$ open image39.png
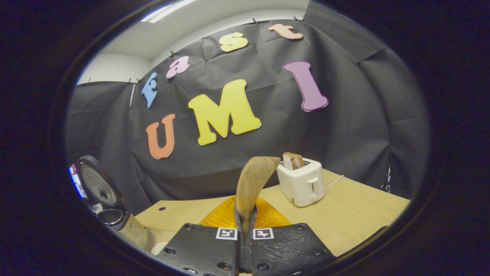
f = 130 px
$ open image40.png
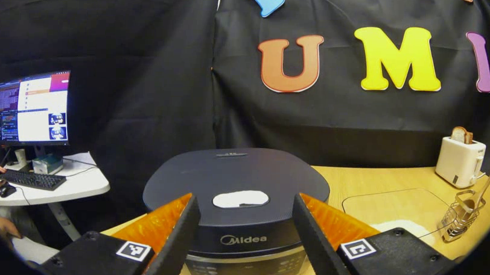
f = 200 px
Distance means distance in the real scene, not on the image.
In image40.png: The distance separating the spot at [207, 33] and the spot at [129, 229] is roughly 1.095 metres.
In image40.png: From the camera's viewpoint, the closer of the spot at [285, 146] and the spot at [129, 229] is the spot at [129, 229].
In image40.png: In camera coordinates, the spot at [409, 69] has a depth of 0.453 metres.
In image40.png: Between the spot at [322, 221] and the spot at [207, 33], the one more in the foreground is the spot at [322, 221].
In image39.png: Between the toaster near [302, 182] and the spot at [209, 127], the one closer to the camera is the toaster near [302, 182].
